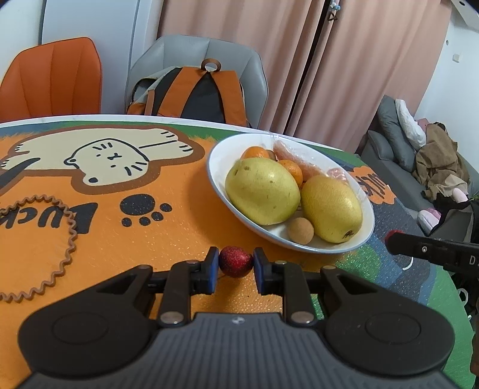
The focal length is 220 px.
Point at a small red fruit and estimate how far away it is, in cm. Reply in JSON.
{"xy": [235, 261], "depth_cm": 13.7}
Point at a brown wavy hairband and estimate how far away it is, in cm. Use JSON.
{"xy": [62, 207], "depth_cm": 17.6}
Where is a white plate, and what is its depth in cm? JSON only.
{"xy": [225, 153], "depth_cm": 25.9}
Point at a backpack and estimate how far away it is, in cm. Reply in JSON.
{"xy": [188, 92], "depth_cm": 58.1}
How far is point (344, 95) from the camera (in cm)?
146.5
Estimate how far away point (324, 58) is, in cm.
124.1
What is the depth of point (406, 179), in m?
1.43
